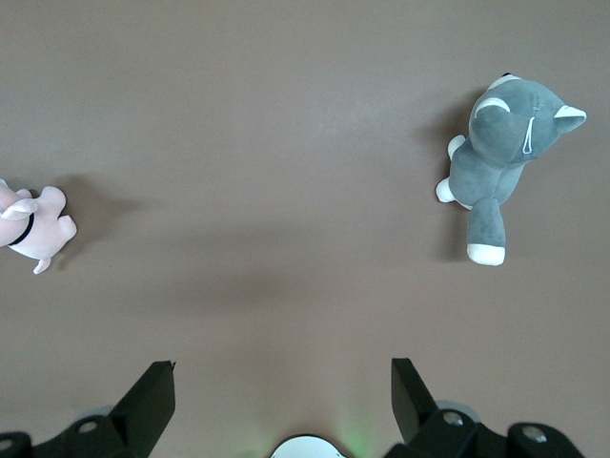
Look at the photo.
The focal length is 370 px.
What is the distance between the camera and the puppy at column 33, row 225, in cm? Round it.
57cm.
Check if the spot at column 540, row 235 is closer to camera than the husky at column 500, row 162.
No.
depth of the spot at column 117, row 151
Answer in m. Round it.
0.62m.
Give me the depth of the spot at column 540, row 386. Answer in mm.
690mm.
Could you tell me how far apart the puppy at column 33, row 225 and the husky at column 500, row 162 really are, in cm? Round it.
70cm.
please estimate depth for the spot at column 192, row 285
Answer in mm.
665mm.
